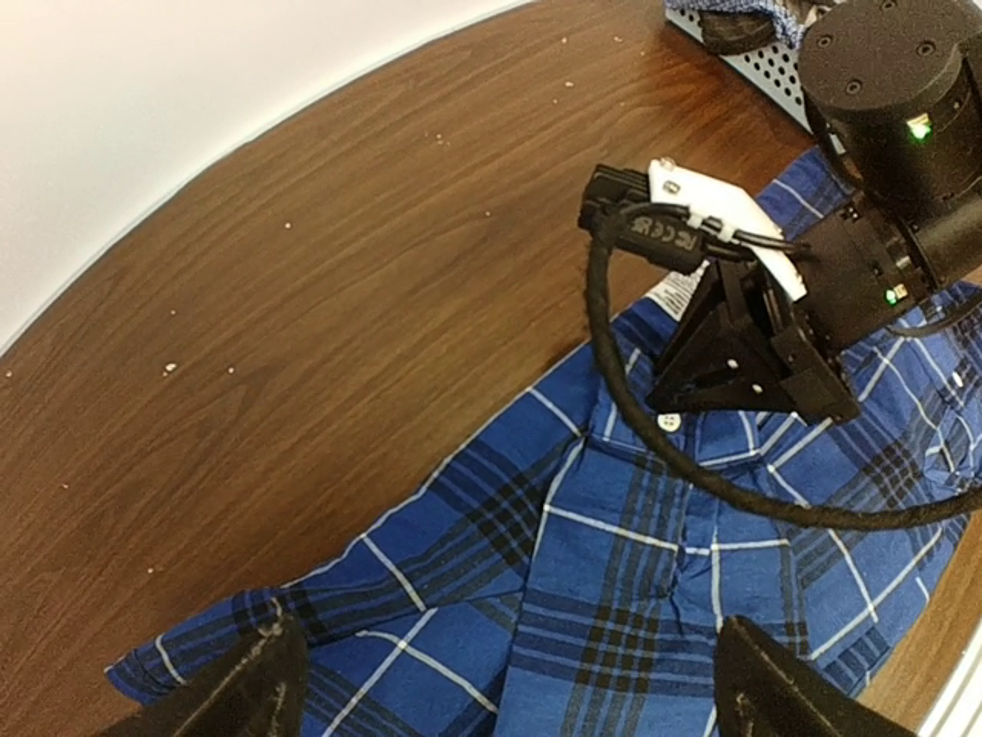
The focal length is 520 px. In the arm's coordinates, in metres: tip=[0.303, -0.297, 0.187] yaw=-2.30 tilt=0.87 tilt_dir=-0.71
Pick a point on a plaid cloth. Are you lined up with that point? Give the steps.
Plaid cloth: pixel (547, 591)
Spot straight below the gripper: (516, 631)
Gap right in the image ≈ 0.013 m
Gap up in the image ≈ 0.018 m
Image right, in the arm's axes = (cos(yaw), sin(yaw)) = (cos(-2.30), sin(-2.30)) = (-0.666, -0.746)
Image up, in the arm's axes = (-sin(yaw), cos(yaw)) = (0.746, -0.666)
Move = gap right · image right + gap up · image up = 0.013 · (-0.666, -0.746) + 0.018 · (0.746, -0.666) = (0.005, -0.022) m
Goal = tip + move = (0.303, -0.297) + (0.005, -0.022) = (0.308, -0.319) m
Length of the move = √(0.005² + (-0.022)²) = 0.023 m
Lined up (within 0.02 m)? 0.023 ≥ 0.02, so no
